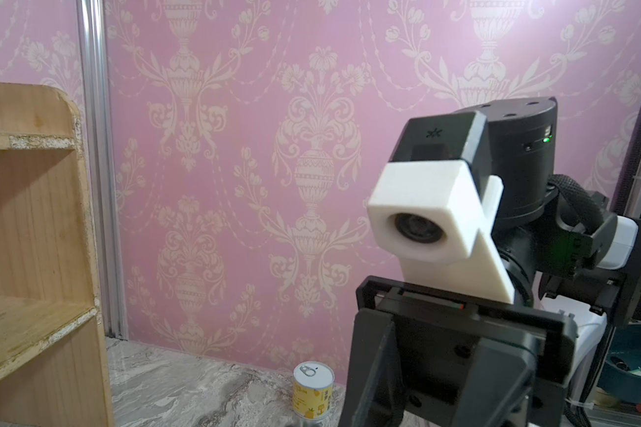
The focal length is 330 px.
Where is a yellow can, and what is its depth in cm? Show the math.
Location: (312, 374)
Opposite edges: (293, 389), (332, 391)
Apparent span = √((332 − 293)² + (391 − 389)²) = 39 px
Actual span ≈ 6.9 cm
Distance = focal length × actual span ÷ apparent span = 330 × 6.9 ÷ 39 = 58.4 cm
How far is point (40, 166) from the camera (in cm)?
42.1
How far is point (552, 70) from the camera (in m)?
0.538
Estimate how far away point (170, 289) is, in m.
0.801
